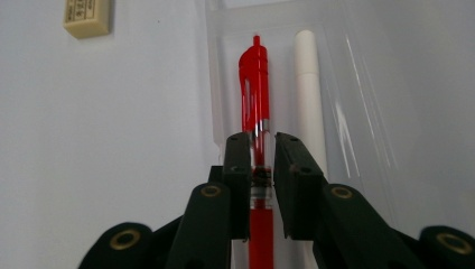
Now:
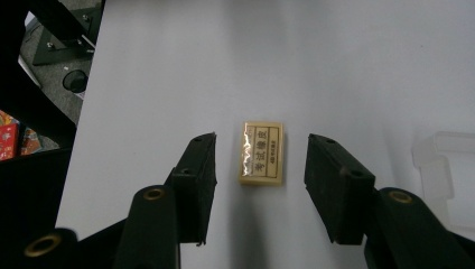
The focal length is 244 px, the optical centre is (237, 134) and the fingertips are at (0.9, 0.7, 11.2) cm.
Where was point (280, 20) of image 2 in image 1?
out of view
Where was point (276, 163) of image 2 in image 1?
[93, 8]
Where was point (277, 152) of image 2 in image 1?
[94, 2]
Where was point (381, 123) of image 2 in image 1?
out of view
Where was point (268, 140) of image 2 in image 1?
out of view
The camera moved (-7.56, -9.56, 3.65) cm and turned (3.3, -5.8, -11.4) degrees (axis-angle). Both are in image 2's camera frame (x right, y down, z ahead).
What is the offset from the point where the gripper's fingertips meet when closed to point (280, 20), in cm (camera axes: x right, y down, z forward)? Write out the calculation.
In image 1: out of view, so can't triangulate
Depth by eye ≈ 17.5 cm
Right of the camera = (x − centre x) × depth ÷ focal length = (280 − 237) × 17.5 ÷ 244 = 3.1 cm
Down from the camera = (y − centre y) × depth ÷ focal length = (20 − 134) × 17.5 ÷ 244 = -8.2 cm
From the fingertips = (right, down, depth) − fingertips = (3.1, -8.2, 17.5) − (0.9, 0.7, 11.2) = (2.2, -8.9, 6.3) cm
Between the fingers? no
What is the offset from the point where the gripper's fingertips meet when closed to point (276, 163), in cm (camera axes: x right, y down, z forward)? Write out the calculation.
In image 1: (93, 8)
Lens distortion: small
Without the rotation = (93, 8) rotated by (-3.3, 5.8, 11.4) degrees = (152, 9)
Disparity in y = 9 − 163 = -154 px
Pixels from centre = 9 − 134 = -125 px
Depth = (focal length × move down − pixels from centre × move ahead) ÷ disparity = (244 × (-9.56) − (-125) × 3.65) ÷ (-154) = (-2332.64 − (-456.25)) ÷ (-154) = -1876.39 ÷ (-154) = 12.2 cm
Right of the camera = (x − centre x) × depth ÷ focal length = (276 − 237) × 12.2 ÷ 244 = 1.9 cm
Down from the camera = (y − centre y) × depth ÷ focal length = (163 − 134) × 12.2 ÷ 244 = 1.4 cm
From the fingertips = (right, down, depth) − fingertips = (1.9, 1.4, 12.2) − (0.9, 0.7, 11.2) = (1.0, 0.7, 1.0) cm
Between the fingers? maybe
